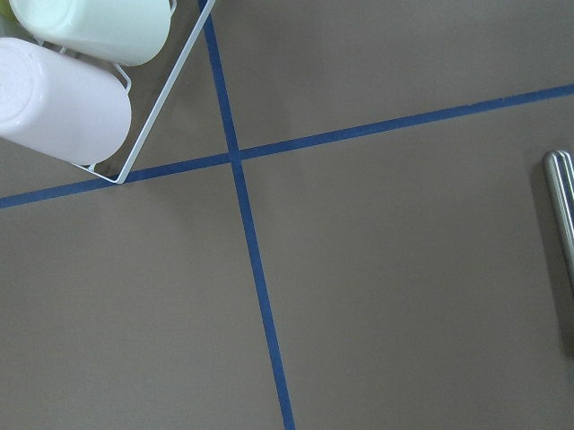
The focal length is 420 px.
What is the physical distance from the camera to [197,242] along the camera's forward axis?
0.399 metres

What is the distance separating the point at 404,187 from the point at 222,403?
0.885 feet

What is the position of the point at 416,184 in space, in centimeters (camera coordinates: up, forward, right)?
(3.2, 40.5, 12.5)

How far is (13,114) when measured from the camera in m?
0.237

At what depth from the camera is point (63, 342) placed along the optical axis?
39.5cm

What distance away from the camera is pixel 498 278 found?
15.89 inches

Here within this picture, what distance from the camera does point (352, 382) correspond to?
39.9 cm

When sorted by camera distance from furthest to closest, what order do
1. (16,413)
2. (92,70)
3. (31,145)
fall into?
(16,413)
(92,70)
(31,145)

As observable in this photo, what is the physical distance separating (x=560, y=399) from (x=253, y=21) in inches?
18.60

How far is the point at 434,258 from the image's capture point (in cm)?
40.3

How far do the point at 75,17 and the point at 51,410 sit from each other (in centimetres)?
34.9

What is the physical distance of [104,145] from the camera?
0.301m

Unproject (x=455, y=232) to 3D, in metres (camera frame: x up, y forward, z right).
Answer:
(-0.015, 0.404, 0.162)

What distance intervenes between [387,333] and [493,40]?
30.6cm

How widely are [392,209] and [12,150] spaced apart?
369mm

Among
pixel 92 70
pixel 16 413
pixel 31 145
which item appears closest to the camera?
pixel 31 145

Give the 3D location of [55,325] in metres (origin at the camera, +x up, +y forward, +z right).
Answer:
(-0.103, 0.395, -0.220)

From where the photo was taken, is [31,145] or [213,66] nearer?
[31,145]

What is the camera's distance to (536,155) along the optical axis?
407 mm

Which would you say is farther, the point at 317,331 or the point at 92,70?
the point at 317,331

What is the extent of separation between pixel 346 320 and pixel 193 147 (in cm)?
22.2

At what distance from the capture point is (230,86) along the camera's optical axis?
40.4 cm

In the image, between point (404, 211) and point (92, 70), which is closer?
point (92, 70)
